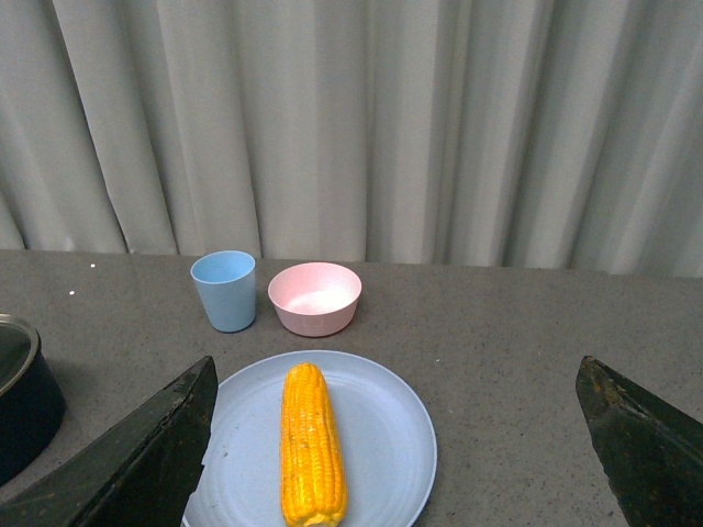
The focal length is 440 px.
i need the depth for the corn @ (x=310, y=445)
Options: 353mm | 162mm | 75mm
353mm
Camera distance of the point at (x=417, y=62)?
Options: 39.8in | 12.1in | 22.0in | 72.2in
22.0in
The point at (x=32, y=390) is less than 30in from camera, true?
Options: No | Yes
Yes
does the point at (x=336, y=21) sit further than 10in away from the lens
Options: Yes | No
Yes
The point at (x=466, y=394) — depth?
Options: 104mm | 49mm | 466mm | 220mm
466mm
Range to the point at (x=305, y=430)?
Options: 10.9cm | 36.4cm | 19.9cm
36.4cm
